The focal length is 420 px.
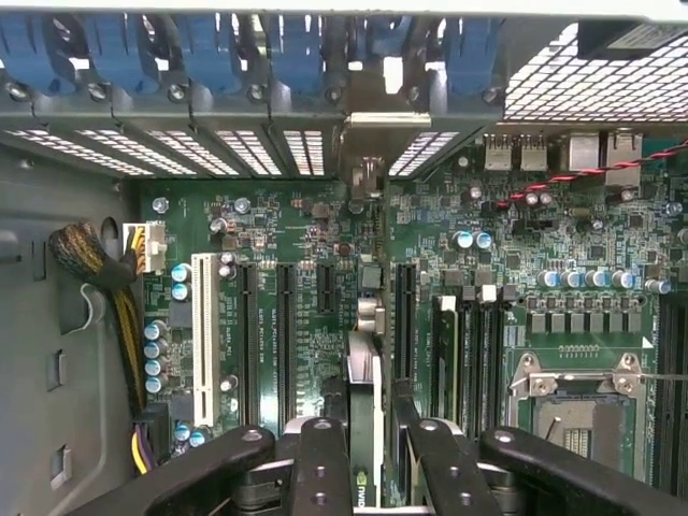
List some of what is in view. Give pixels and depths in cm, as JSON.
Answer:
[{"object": "gpu", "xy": [366, 409], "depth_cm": 13.1}]

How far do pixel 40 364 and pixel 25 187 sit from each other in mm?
64

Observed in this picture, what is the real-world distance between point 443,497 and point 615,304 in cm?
19.9

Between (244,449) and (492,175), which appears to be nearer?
(244,449)

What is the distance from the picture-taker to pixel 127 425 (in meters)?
0.214

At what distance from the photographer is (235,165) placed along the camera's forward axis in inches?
7.02

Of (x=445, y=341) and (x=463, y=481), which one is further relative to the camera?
(x=445, y=341)

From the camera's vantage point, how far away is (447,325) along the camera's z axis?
0.201 m

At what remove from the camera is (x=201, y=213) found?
218mm

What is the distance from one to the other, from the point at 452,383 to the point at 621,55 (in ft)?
0.552

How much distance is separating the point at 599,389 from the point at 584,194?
0.347 ft

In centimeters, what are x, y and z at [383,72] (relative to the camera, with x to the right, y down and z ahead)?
(1.0, -4.9, 10.9)

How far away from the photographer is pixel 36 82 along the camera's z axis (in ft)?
0.328

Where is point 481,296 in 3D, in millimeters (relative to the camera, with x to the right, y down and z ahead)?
(68, 16, 207)

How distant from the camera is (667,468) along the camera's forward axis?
0.230 m

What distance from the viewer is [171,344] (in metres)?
0.218

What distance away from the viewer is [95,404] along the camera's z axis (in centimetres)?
18.7

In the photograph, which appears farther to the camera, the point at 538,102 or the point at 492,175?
the point at 492,175
